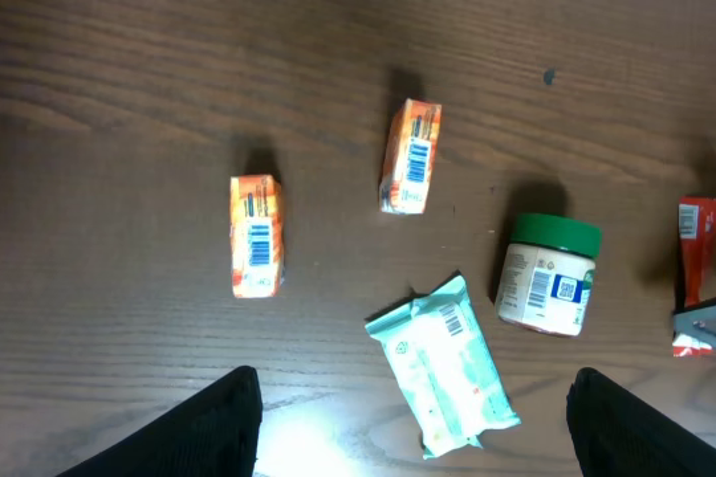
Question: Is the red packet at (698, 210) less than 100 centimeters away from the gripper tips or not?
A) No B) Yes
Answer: B)

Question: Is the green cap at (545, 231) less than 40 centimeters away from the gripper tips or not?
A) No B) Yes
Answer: B)

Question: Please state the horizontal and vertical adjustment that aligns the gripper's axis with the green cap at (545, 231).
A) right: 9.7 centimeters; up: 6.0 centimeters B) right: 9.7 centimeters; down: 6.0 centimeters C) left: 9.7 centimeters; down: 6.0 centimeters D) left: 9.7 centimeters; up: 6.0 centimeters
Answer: B)

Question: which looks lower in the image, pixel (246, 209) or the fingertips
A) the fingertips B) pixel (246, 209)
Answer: A)

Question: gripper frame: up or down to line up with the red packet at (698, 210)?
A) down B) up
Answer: A)

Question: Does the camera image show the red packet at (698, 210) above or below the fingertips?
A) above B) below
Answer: A)

